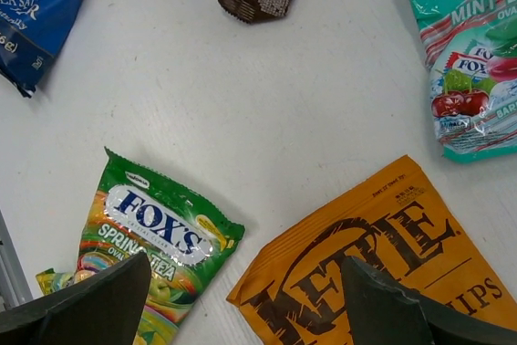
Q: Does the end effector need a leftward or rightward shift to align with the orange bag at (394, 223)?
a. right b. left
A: a. right
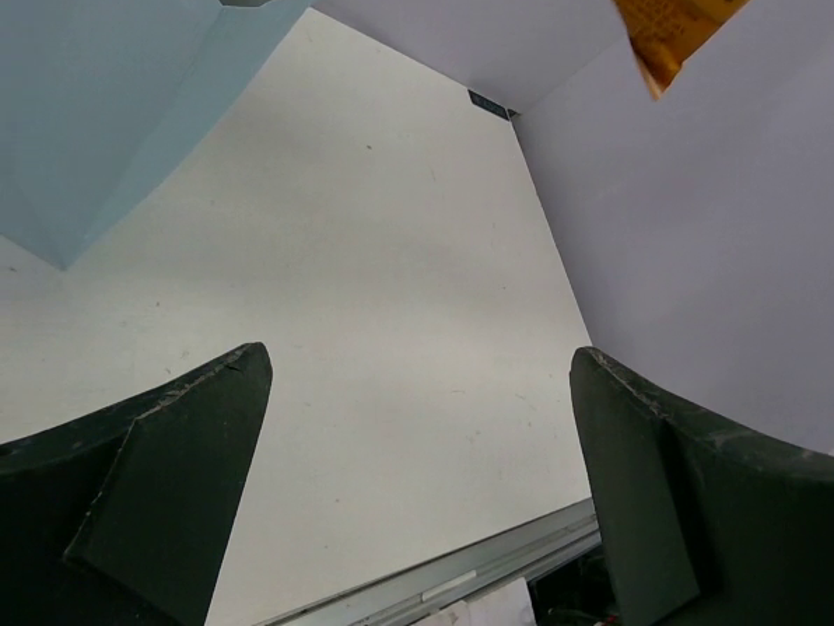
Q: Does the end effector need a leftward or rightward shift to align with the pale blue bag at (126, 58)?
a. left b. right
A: a. left
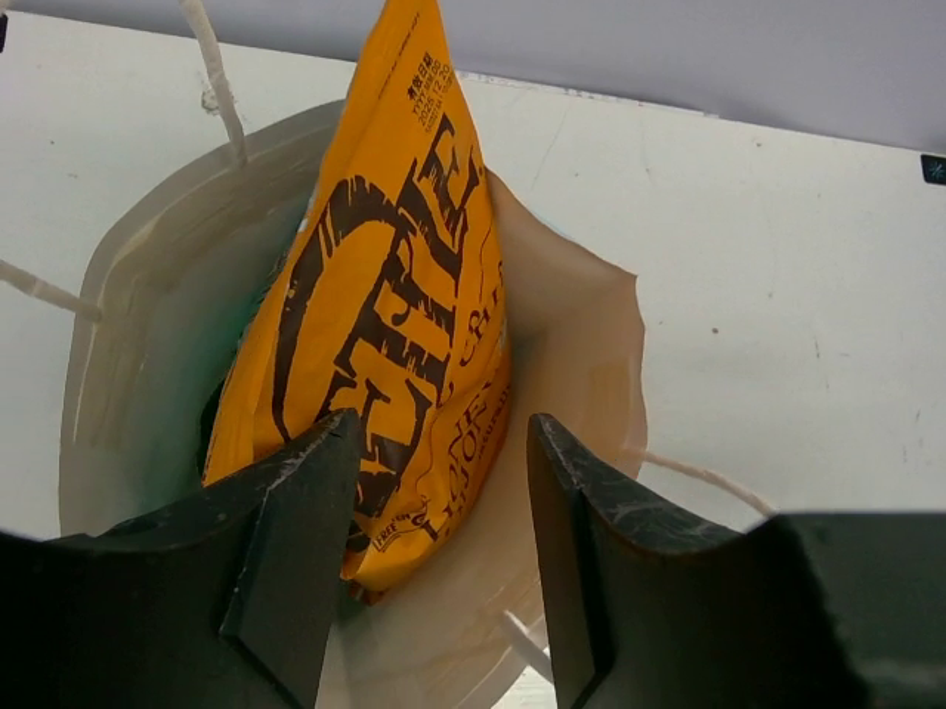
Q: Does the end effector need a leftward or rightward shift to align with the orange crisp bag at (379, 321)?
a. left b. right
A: a. left
